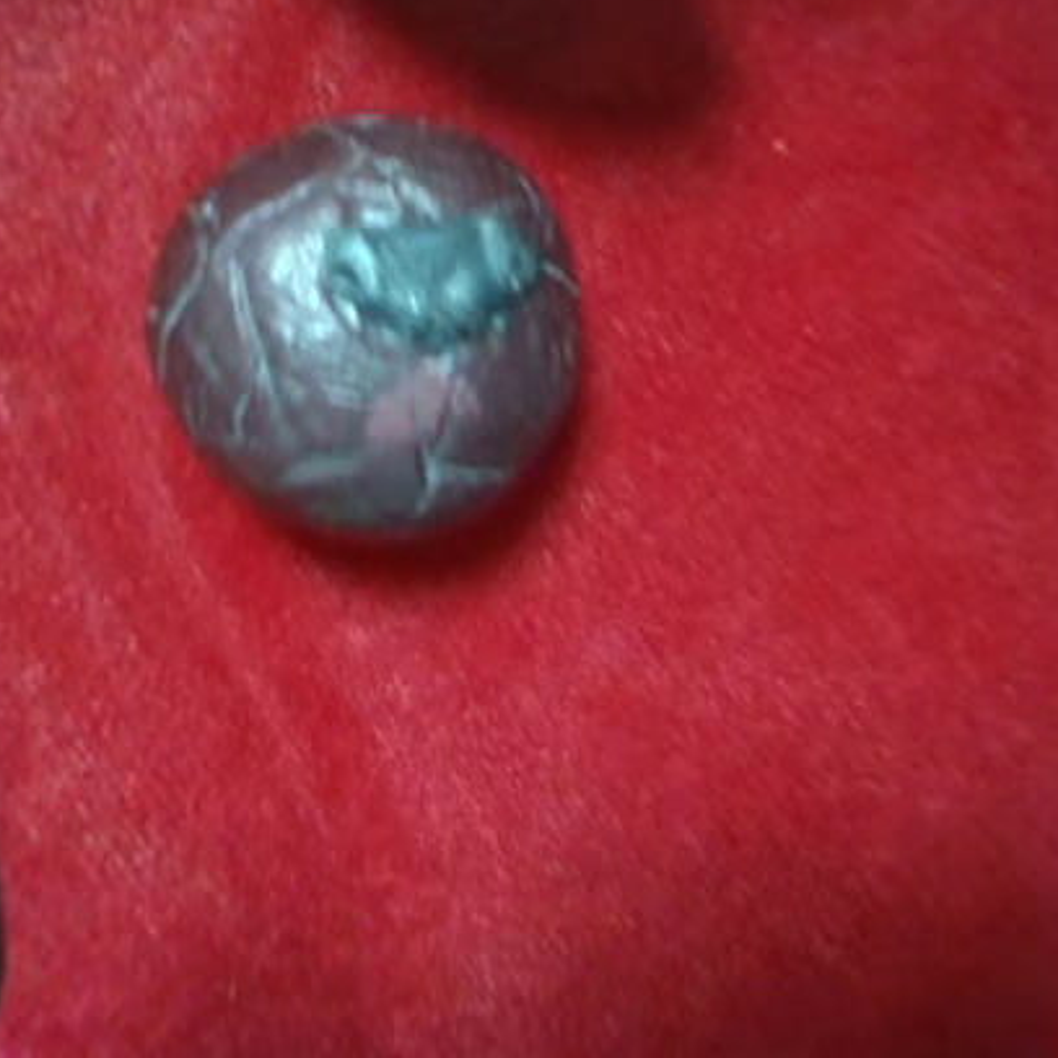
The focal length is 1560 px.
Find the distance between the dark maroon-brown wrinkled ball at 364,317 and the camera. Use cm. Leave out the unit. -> 19.8
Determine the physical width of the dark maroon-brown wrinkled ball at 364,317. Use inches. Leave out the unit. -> 2.3
